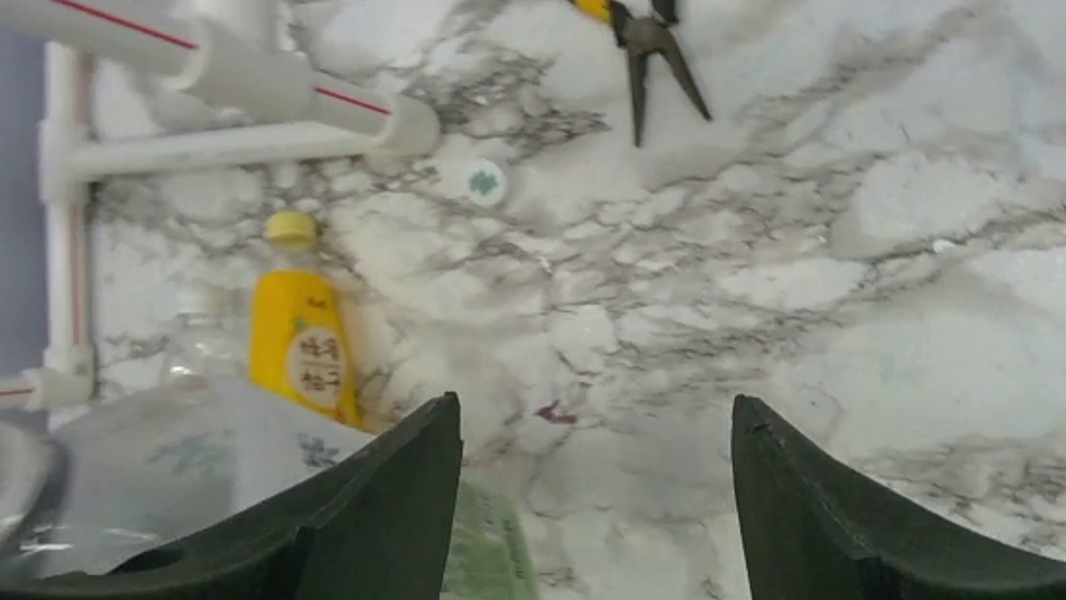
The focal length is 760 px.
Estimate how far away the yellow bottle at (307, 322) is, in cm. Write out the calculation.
Actual size ≈ 5.6 cm
Opposite edges: (252, 335), (340, 315)
Apparent size = √((340 - 252)² + (335 - 315)²) = 90 px
Depth = focal length · actual size / apparent size = 760 · 5.6 / 90 = 47.3 cm
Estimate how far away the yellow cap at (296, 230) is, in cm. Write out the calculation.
Actual size ≈ 3.3 cm
Opposite edges: (265, 230), (317, 230)
Apparent size = 317 - 265 = 52 px
Depth = focal length · actual size / apparent size = 760 · 3.3 / 52 = 48.2 cm
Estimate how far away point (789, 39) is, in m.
0.390
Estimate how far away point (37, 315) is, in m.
0.695
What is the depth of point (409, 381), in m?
0.497
